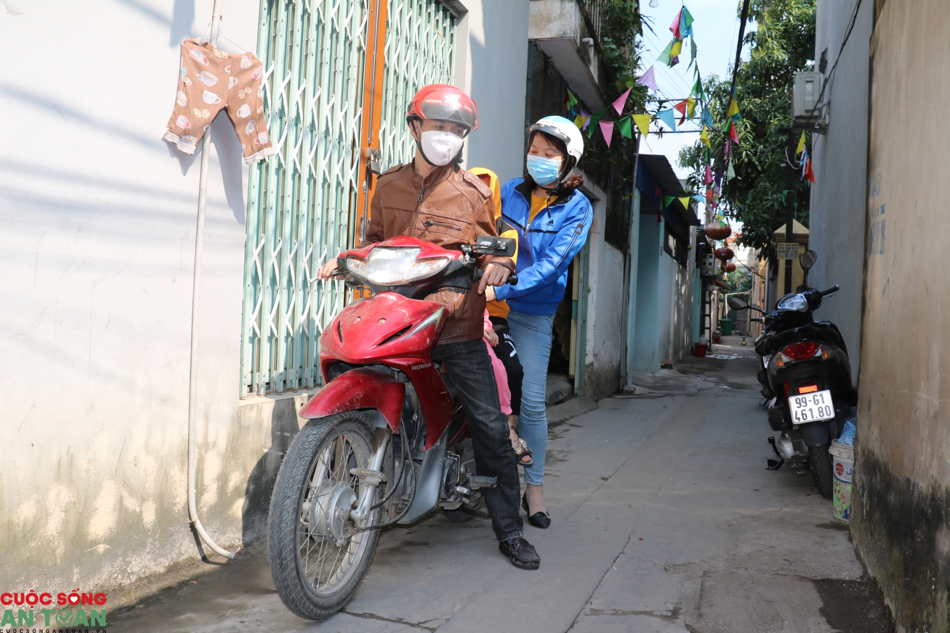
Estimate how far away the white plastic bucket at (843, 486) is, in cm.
342.4
